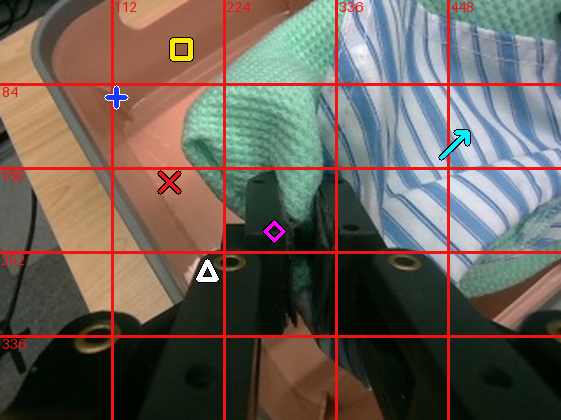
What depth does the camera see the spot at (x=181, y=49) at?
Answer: approximately 10.8 in
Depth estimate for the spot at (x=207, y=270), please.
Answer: approximately 2.8 in
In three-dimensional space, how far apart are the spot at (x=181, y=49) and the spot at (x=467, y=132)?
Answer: approximately 9.0 in
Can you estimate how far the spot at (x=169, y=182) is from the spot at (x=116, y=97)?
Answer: approximately 2.9 in
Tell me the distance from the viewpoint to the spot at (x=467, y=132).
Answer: approximately 4.3 in
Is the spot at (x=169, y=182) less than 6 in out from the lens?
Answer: no
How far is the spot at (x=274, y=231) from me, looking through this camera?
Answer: approximately 3.2 in
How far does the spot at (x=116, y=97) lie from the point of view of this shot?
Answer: approximately 10.4 in
